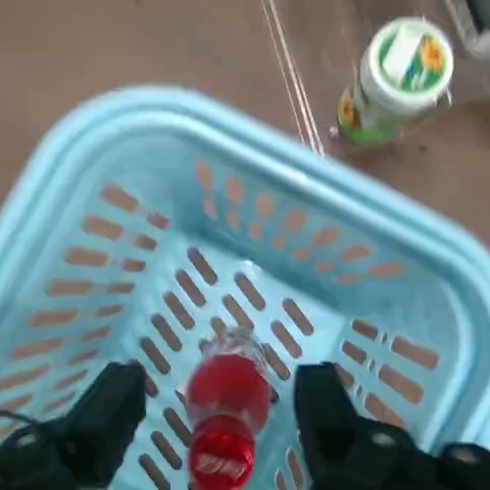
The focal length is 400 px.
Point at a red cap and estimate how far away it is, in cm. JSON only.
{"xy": [222, 451], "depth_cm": 15.7}
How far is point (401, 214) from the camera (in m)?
0.172
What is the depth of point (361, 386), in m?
0.258
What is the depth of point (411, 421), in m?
0.197
